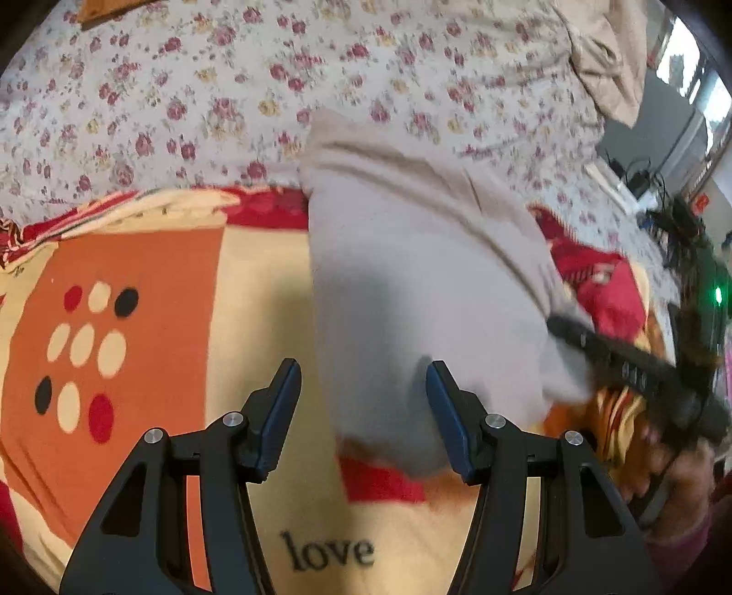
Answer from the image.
How much distance separates the camera from the floral quilt located at (228, 92)? I need it in cm. Roughly is fine. Spell it out.
twenty-four centimetres
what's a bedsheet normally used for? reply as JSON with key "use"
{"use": "covering a mattress"}
Has the spot at pixel (580, 300) got more than 16 centimetres of space between it and the camera?
yes
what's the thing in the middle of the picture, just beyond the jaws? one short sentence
It's a piece of grey cloth, possibly a garment.
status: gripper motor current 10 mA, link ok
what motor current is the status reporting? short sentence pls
The gripper motor current is 10 mA.
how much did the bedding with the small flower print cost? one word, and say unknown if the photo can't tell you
Unknown
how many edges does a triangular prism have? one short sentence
A triangular prism has nine edges.
